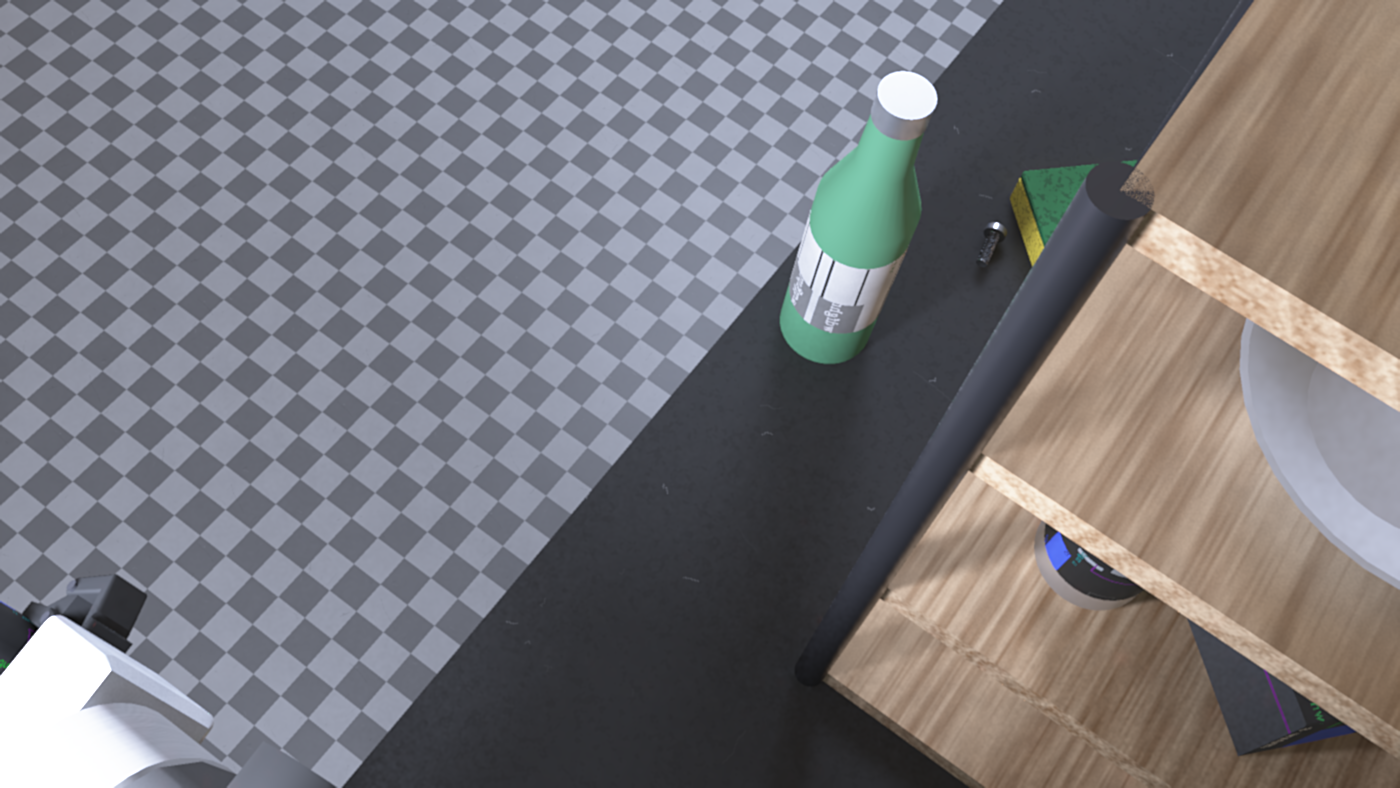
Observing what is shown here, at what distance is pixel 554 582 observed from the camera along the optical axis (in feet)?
2.531

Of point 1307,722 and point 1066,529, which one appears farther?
point 1307,722

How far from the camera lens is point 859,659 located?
751 mm

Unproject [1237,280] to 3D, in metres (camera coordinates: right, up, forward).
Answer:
(0.137, 0.029, 0.337)

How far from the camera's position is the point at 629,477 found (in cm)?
80.5

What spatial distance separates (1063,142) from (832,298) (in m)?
0.279

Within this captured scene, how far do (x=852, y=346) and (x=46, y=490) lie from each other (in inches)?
43.59

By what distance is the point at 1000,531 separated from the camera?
0.627m

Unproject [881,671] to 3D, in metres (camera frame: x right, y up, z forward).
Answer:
(0.103, -0.157, 0.749)

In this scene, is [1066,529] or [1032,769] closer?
[1066,529]

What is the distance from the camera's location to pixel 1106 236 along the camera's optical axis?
34.2 centimetres

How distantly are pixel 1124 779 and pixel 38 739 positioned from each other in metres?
0.552

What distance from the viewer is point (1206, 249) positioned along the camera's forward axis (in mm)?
335

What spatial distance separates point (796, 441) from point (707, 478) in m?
0.062

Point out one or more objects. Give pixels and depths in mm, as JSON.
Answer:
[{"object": "bottle", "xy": [859, 228], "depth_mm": 723}]

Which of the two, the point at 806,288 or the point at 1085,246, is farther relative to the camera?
the point at 806,288

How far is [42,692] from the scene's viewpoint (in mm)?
460

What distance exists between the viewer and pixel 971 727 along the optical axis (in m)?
0.740
